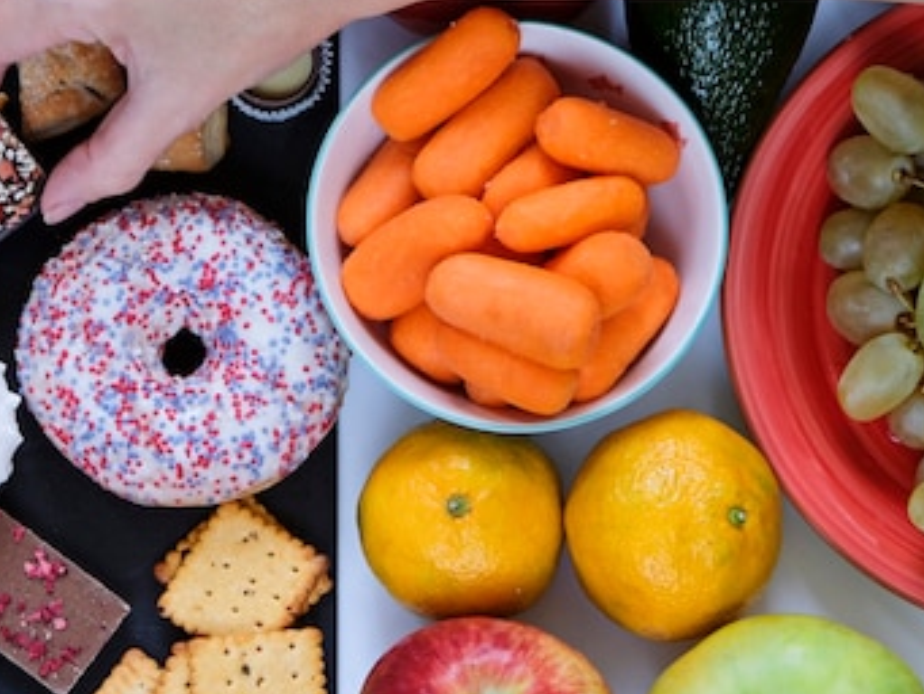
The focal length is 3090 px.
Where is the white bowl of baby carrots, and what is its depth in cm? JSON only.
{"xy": [518, 226], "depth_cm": 79.1}
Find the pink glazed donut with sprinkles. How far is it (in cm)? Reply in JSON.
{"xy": [180, 353], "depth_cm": 87.2}
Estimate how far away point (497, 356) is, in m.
0.792
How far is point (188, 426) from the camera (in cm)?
83.2
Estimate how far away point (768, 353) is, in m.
0.832
